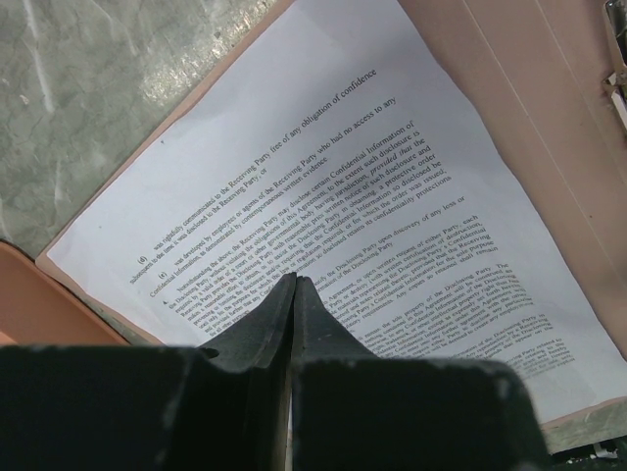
The estimated depth of the point at (363,88) from the camera is 15.4 cm.
Seen from the camera, the point at (552,123) lies at a depth of 16.0 cm.
Relative to the camera, the point at (265,146) sits at a depth of 16.8 cm.
The estimated depth of the point at (210,343) from the camera is 8.1 cm.
The point at (527,103) lies at roughly 15.6 cm from the camera.
